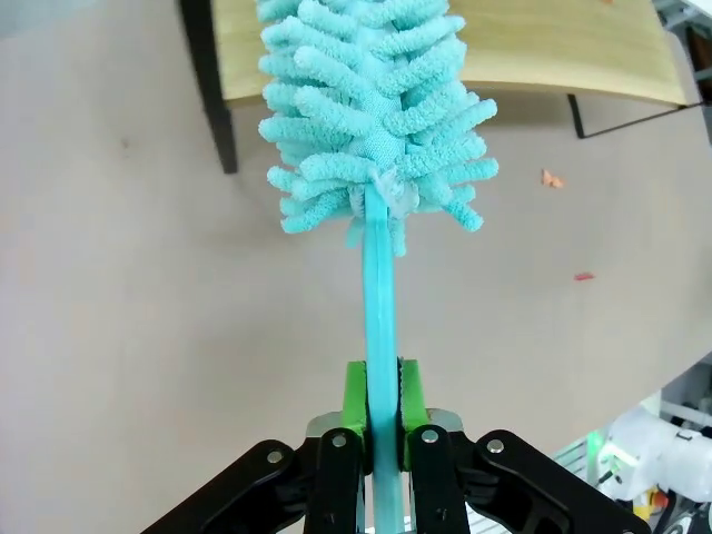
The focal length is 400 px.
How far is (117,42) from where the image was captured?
0.941ft

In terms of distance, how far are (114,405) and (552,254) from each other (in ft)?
1.561

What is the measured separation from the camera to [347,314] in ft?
1.183

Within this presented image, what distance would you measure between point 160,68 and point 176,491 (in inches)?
15.77

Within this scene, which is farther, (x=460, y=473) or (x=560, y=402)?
(x=560, y=402)

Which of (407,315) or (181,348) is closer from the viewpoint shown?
(181,348)

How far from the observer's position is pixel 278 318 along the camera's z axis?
1.133 ft

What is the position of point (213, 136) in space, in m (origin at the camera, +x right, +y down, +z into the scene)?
(-0.126, -0.119, 0.321)

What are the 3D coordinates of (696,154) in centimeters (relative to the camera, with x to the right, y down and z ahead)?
(58.6, -20.6, 49.4)

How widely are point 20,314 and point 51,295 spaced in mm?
44

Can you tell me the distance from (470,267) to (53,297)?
1.309ft

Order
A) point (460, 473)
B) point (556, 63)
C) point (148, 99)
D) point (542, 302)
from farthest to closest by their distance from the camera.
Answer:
point (542, 302) > point (148, 99) > point (556, 63) > point (460, 473)

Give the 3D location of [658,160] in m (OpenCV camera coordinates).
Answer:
(0.444, -0.167, 0.462)

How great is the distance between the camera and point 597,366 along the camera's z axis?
1.457ft

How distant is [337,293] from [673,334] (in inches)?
21.02

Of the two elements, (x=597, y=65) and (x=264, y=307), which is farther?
(x=264, y=307)

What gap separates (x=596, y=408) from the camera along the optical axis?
1.478 ft

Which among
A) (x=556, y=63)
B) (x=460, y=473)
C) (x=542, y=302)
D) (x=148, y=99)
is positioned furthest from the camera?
(x=542, y=302)

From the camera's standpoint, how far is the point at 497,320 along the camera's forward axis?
40.0 centimetres

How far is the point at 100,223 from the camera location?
300 mm

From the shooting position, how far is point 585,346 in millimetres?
436

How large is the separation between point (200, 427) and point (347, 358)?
0.499 feet

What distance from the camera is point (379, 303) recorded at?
12.5 cm
